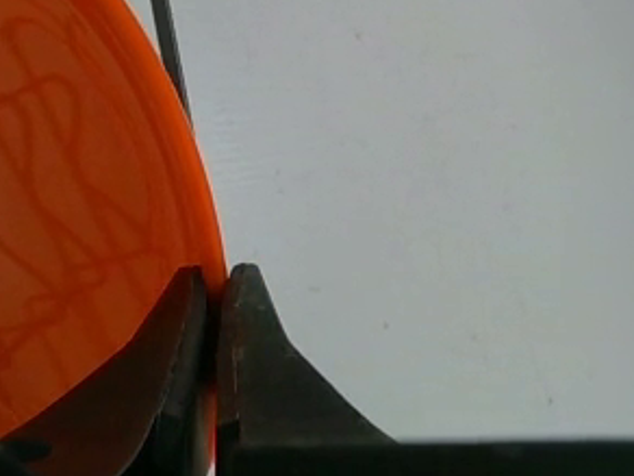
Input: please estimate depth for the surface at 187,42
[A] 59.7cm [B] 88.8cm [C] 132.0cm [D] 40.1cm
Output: D
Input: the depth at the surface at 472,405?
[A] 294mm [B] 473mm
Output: B
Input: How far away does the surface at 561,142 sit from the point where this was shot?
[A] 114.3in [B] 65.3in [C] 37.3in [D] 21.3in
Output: D
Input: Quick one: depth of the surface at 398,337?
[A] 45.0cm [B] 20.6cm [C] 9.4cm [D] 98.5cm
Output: A
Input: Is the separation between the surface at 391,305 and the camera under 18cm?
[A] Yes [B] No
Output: B
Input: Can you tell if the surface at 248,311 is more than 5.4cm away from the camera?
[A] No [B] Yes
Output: B
